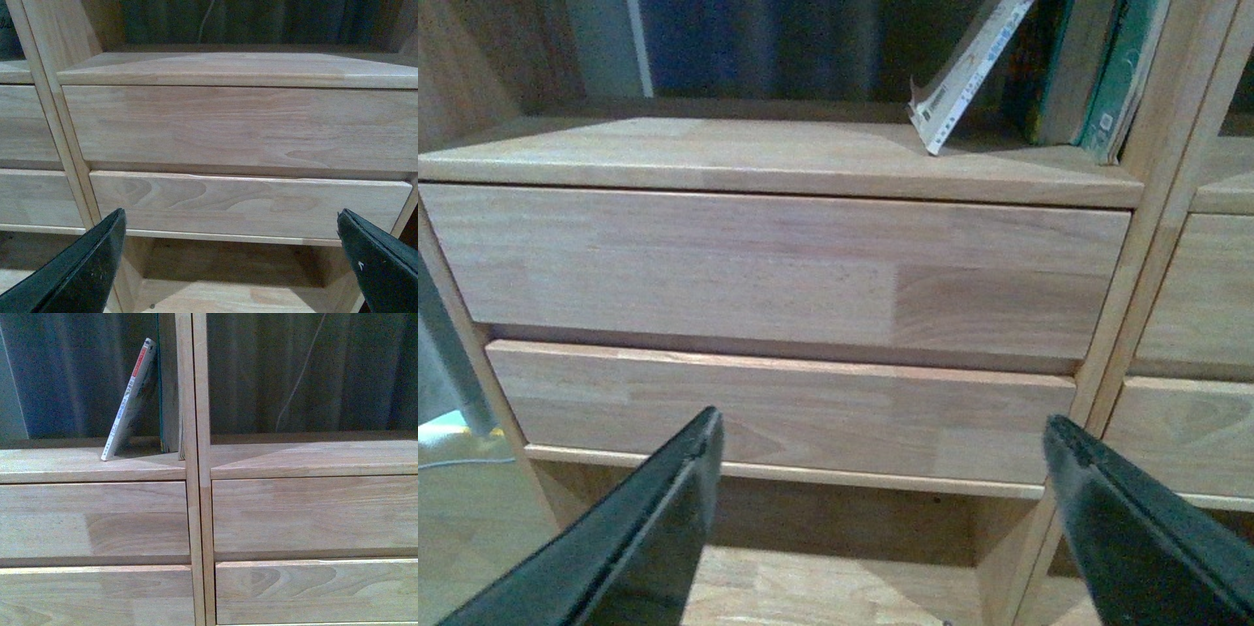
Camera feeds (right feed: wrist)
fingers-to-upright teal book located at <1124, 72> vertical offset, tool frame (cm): up: 3.7
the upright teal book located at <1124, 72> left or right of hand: right
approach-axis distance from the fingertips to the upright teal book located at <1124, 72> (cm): 34.3
